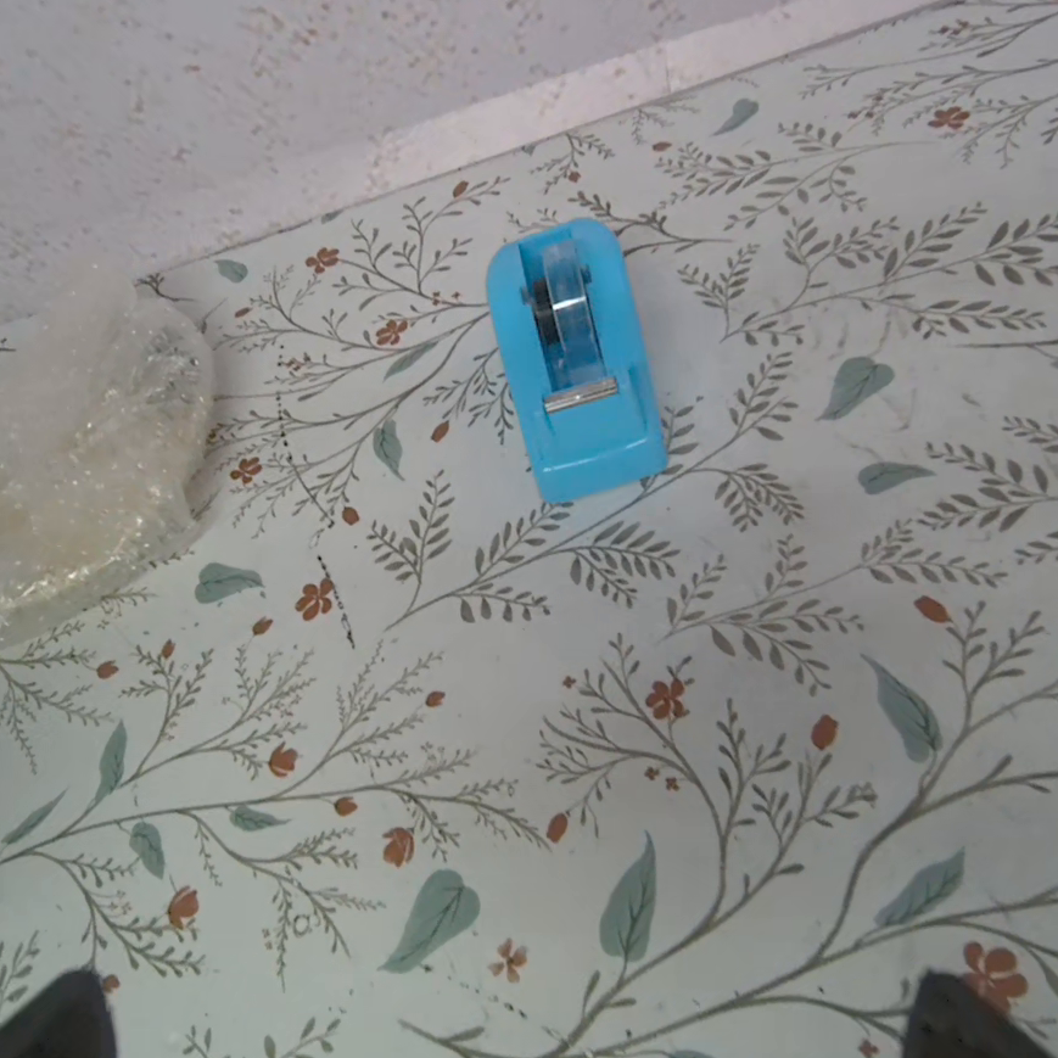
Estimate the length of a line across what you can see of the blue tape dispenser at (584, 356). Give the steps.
Actual span ~ 5.3 cm
Edges: (506, 377), (643, 342)
Span in the image = sqrt((643 - 506)**2 + (377 - 342)**2) = 141 px
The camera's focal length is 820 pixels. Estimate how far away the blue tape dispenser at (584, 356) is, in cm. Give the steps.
Depth = focal length * actual span / span in the image = 820 * 5.3 / 141 = 30.8 cm
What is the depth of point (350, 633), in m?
0.313
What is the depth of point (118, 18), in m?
0.405
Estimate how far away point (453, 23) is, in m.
0.422
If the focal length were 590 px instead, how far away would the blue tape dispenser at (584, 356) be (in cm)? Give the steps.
Depth = focal length * actual span / span in the image = 590 * 5.3 / 141 = 22.2 cm
